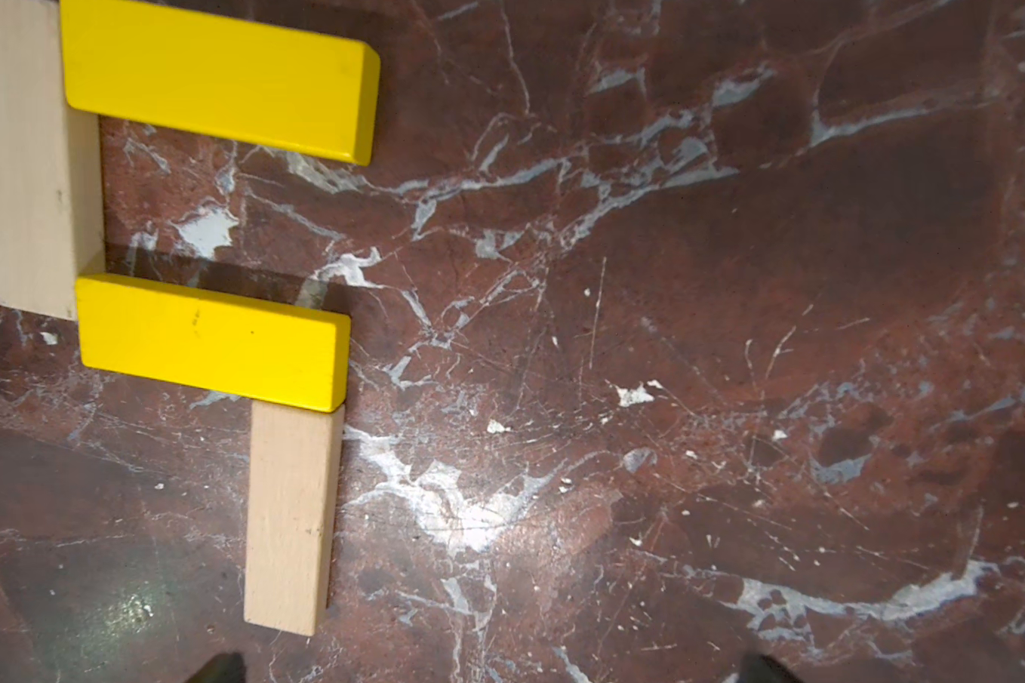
The yellow block at (180, 69) is at a depth of 5.9 inches.
The true length of the yellow block at (180, 69), not its pixel size, is 3.7 inches.
